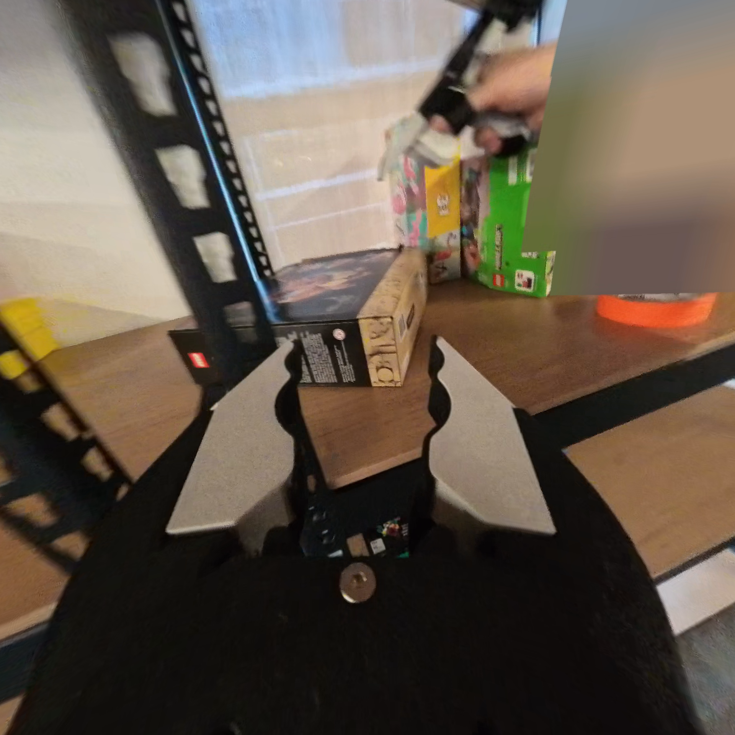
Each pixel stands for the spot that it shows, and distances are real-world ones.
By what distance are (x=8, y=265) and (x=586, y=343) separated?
37.09 inches

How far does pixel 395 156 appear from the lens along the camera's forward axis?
1.030ft

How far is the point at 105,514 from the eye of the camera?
0.166m

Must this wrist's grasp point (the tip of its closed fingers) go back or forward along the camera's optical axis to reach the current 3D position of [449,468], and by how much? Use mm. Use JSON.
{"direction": "back", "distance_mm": 79}

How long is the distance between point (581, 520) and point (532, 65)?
0.373 metres

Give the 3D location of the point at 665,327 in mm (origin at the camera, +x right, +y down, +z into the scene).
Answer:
(308, -42, 318)

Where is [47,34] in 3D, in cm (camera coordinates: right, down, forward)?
(-48.6, -50.6, 46.8)

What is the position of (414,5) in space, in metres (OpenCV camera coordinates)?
(0.091, -0.698, 0.596)

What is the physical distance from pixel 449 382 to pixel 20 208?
32.60 inches

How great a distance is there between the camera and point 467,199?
497 mm

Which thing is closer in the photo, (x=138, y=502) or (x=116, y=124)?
(x=138, y=502)

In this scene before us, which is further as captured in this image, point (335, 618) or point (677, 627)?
point (677, 627)

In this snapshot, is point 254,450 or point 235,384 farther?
point 235,384

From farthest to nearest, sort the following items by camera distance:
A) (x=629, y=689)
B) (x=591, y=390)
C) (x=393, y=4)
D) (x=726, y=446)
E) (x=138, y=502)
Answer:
(x=726, y=446) > (x=393, y=4) > (x=591, y=390) > (x=138, y=502) > (x=629, y=689)

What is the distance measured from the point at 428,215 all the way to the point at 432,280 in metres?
0.110

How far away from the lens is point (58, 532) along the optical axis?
6.13 inches

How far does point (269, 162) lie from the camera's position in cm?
62.4

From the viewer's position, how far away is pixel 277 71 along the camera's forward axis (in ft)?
1.866

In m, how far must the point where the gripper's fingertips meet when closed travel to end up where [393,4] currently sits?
0.804

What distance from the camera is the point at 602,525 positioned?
6.2 cm

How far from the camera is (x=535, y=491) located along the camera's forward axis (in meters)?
0.068

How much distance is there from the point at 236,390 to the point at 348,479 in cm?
14.9

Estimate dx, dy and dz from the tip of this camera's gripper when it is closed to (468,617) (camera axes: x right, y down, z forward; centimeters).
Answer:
(1.6, 5.2, -10.7)

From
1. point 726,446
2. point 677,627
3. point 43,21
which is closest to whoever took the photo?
point 43,21

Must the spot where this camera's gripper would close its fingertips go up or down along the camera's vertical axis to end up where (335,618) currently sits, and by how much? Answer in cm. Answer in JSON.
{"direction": "down", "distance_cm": 5.2}

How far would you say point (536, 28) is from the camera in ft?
2.197

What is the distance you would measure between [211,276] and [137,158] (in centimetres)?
4.6
